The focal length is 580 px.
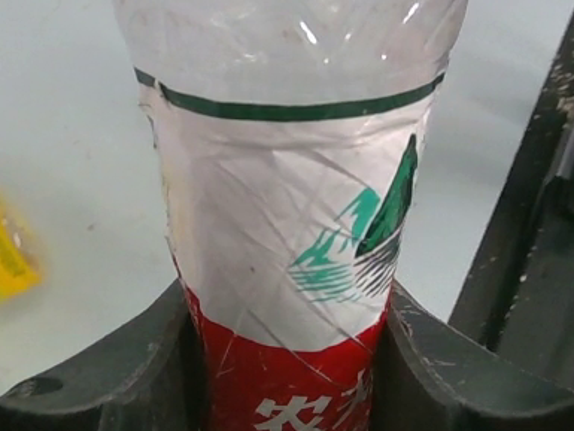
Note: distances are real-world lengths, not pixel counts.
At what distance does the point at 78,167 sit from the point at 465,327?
298 mm

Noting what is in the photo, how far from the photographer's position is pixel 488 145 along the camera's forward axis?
469mm

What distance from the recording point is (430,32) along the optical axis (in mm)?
77

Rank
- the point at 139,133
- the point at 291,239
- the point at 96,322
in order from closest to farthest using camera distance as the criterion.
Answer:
the point at 291,239, the point at 96,322, the point at 139,133

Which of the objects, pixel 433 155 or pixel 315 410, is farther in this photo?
pixel 433 155

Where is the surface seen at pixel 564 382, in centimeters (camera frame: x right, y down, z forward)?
(18.7, 11.2, 38.7)

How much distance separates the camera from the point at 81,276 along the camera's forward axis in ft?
1.283

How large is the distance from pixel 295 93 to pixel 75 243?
35.9cm

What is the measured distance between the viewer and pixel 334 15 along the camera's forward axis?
0.233ft

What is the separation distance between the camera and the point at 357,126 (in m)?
0.077

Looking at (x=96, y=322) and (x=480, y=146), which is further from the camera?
(x=480, y=146)

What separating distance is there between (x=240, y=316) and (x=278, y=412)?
0.072 feet

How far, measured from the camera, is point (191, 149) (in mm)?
81

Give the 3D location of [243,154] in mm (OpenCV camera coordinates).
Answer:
(-6, -8, 78)

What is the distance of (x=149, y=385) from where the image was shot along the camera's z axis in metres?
0.078

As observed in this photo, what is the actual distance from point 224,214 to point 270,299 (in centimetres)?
1.6

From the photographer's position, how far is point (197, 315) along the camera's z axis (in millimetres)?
100

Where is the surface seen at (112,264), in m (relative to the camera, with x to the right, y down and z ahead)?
(-0.118, 0.033, 0.396)

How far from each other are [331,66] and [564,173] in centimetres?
44.5

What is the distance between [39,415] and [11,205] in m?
0.401

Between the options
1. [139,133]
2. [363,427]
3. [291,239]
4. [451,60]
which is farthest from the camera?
[451,60]

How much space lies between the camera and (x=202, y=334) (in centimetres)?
10.2

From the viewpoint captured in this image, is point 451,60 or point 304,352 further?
point 451,60
